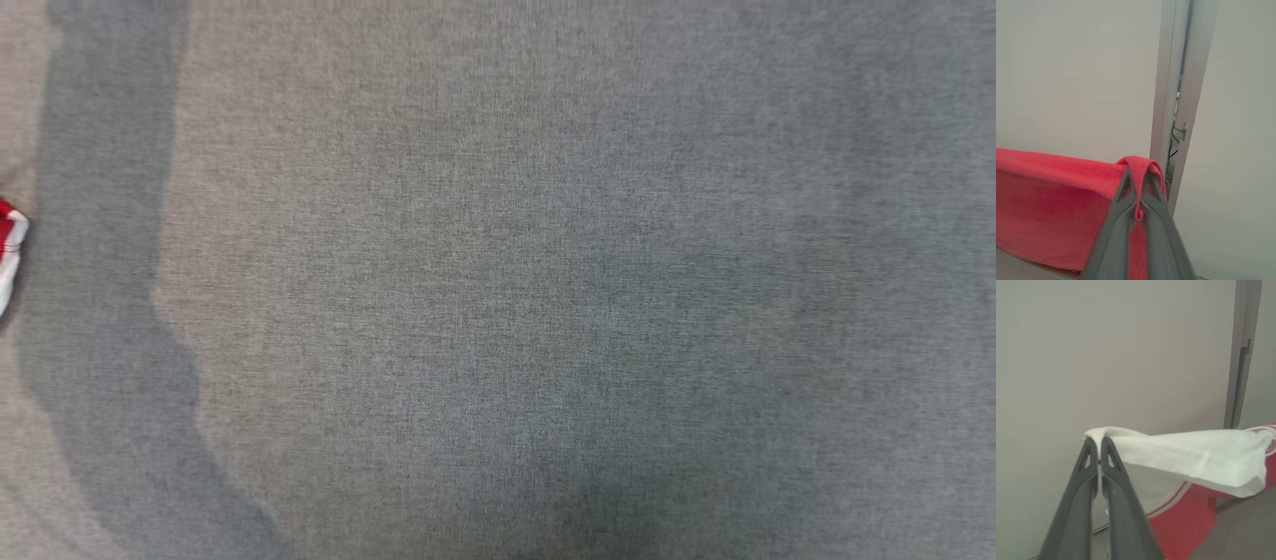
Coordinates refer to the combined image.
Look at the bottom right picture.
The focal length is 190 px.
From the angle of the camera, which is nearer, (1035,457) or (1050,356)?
(1050,356)

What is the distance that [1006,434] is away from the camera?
288 millimetres

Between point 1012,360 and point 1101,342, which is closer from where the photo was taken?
point 1012,360

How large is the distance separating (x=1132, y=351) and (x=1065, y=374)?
0.119m

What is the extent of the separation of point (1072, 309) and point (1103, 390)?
13.3 cm

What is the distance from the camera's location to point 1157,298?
1.050 feet

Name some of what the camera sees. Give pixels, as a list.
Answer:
- garment (1204, 462)

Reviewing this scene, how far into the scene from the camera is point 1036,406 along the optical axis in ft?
0.965

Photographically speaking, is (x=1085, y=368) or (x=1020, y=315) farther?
(x=1085, y=368)

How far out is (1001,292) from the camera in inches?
8.57

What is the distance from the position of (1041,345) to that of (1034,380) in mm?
53

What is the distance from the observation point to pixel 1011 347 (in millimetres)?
244

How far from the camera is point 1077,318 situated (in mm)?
270

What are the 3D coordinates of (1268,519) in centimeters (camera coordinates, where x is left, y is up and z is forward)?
(-21.4, -16.2, 33.2)

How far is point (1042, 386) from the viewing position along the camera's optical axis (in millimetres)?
285

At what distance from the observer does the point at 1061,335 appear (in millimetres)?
268

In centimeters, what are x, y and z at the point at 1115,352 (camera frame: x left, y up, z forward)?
(3.5, 11.1, 31.8)
